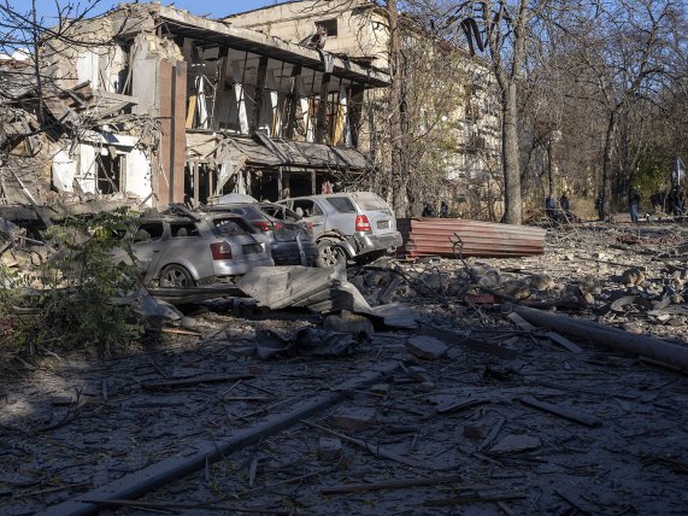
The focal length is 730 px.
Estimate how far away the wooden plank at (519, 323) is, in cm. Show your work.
Endpoints: (507, 313), (533, 331)
Actual span ≈ 40.2 cm
Span in pixels = sqrt((533 - 507)^2 + (331 - 313)^2) = 32 px
Depth = focal length * actual span / span in pixels = 730 * 40.2 / 32 = 917.1 cm
